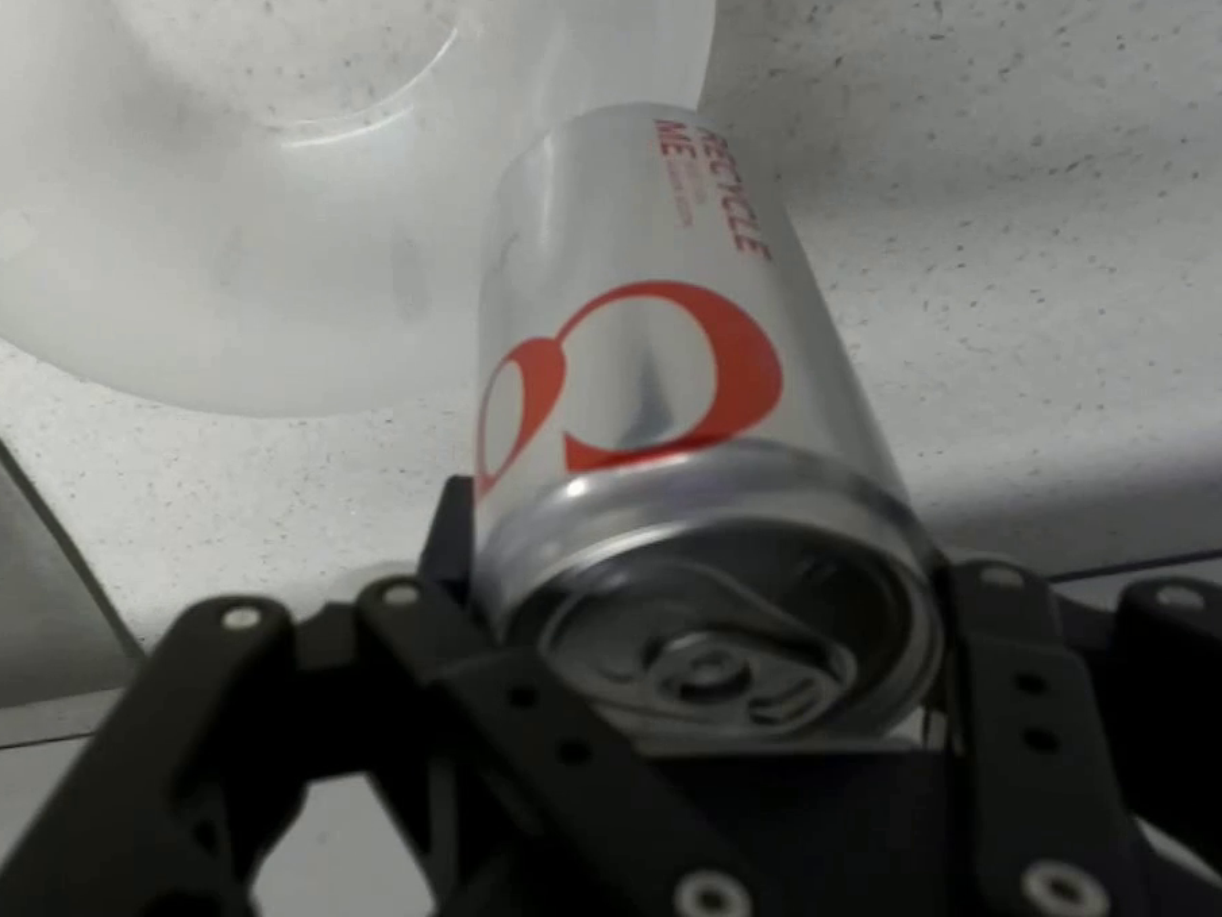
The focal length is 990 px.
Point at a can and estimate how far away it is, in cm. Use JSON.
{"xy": [706, 561], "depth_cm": 11.9}
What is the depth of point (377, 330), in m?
0.284
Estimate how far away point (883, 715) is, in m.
0.132
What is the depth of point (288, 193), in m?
0.307
